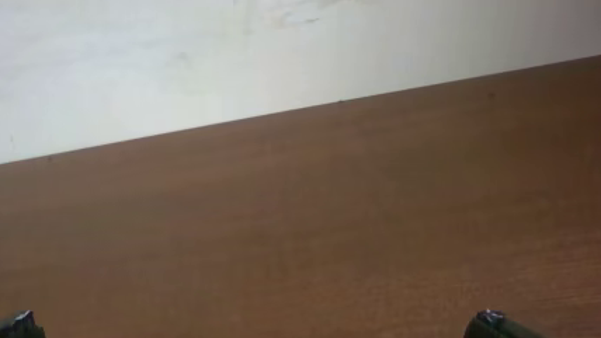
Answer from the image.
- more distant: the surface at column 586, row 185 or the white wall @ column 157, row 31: The white wall @ column 157, row 31.
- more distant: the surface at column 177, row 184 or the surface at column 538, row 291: The surface at column 177, row 184.
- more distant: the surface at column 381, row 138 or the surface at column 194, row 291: The surface at column 381, row 138.
